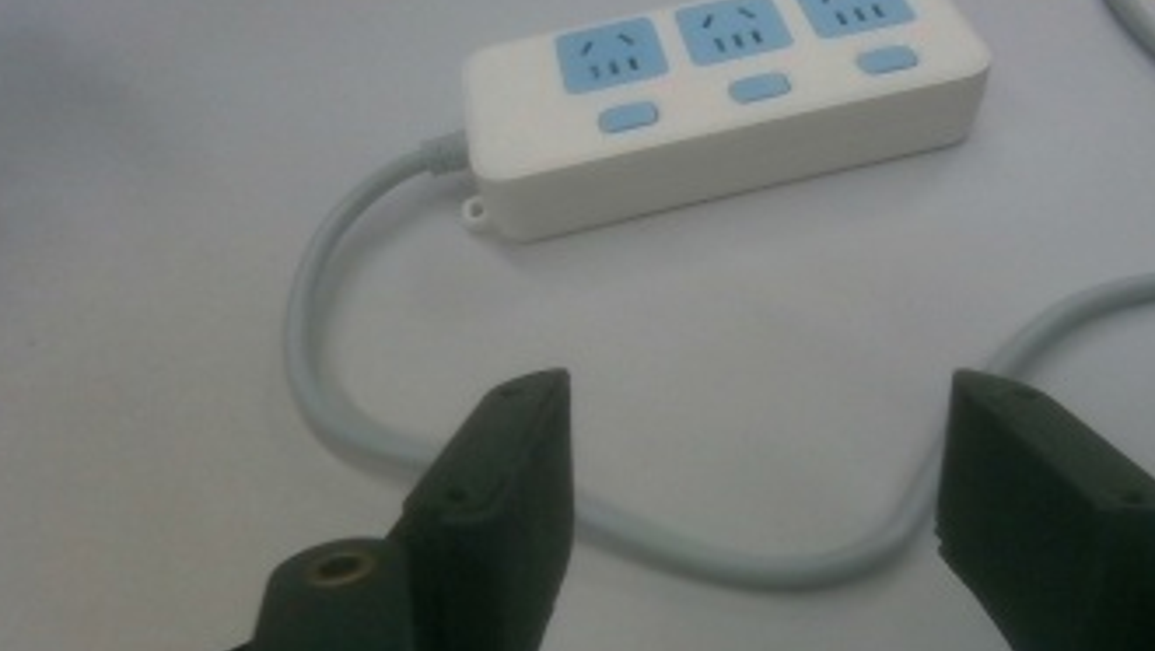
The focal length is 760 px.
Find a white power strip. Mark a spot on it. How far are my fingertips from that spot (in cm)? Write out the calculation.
Where the fingertips would meet: at (751, 418), depth ≈ 11.2 cm
White power strip: at (684, 103), depth ≈ 23.6 cm
Ahead = object depth − fingertip depth = 23.6 − 11.2 = 12.4 cm
Right of the fingertips ≈ -1.1 cm
Down from the fingertips ≈ -9.1 cm
Distance = √(ahead² + right² + down²) = √(12.4² + (-1.1)² + (-9.1)²) = 15.4 cm
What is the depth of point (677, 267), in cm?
23.9
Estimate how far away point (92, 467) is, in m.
0.217
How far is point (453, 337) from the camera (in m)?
0.232
